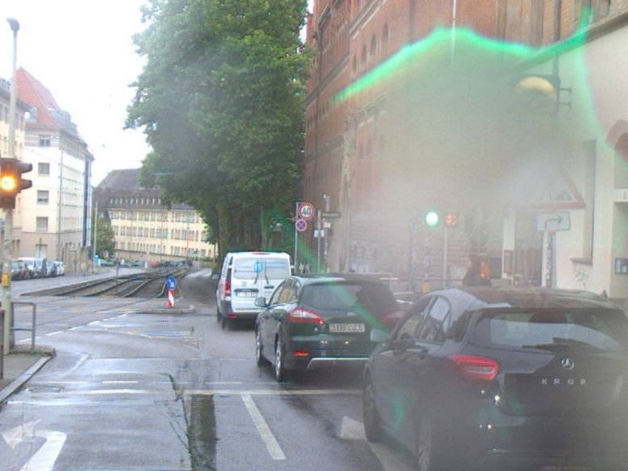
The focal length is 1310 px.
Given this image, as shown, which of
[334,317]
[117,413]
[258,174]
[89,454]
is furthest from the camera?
[258,174]

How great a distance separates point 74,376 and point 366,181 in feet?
125

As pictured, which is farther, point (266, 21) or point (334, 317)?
point (266, 21)

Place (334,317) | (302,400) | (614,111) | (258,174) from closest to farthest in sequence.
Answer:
(302,400)
(334,317)
(614,111)
(258,174)

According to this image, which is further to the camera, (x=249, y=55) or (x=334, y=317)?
(x=249, y=55)

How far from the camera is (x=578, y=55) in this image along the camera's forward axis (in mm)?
22485

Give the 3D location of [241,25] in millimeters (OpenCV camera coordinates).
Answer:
(-4167, -11623, 76425)

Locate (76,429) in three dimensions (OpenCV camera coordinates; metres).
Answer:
(-2.32, 1.80, 12.80)

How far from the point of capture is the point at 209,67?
7669 cm

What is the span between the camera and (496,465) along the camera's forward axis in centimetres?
862

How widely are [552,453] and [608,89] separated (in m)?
13.1

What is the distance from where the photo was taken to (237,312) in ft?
105

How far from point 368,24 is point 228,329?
28.2m

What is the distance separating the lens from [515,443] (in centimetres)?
858

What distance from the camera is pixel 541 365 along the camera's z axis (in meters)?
8.65

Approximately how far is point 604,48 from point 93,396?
10070 mm

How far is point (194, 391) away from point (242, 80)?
60456 millimetres

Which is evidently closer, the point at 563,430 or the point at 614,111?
the point at 563,430

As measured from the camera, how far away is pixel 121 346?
25.3 meters

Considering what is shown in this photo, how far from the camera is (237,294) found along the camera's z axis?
3200cm

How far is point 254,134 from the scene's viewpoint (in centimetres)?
7139

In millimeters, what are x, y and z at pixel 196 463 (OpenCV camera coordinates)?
(-947, 1750, 10541)

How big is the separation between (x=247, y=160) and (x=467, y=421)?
63.3 m
